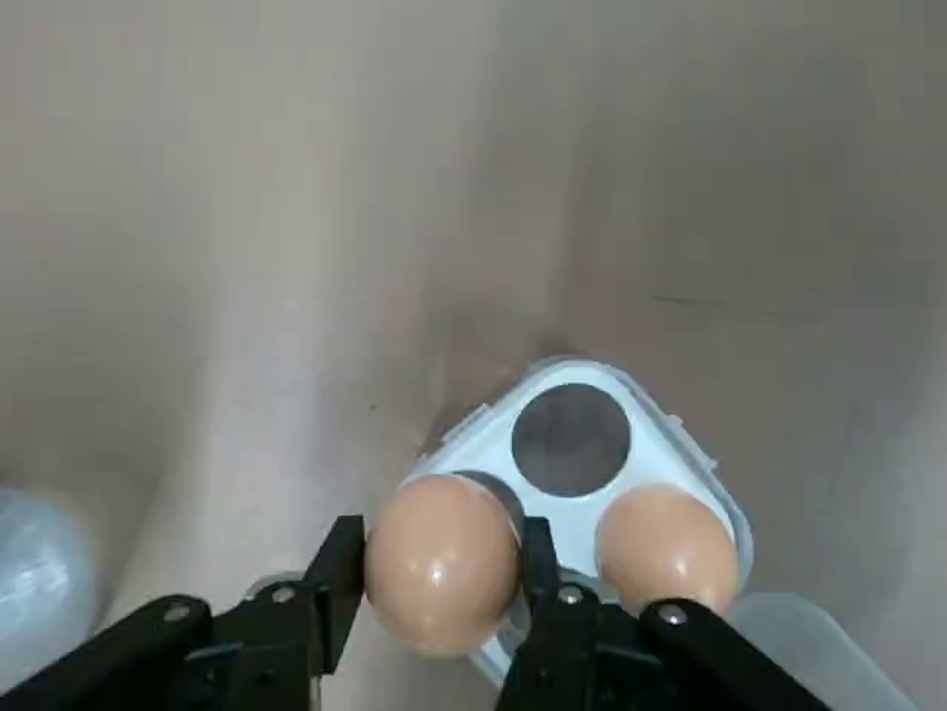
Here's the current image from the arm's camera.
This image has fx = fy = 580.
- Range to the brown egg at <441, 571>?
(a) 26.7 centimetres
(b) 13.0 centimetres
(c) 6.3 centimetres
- (b) 13.0 centimetres
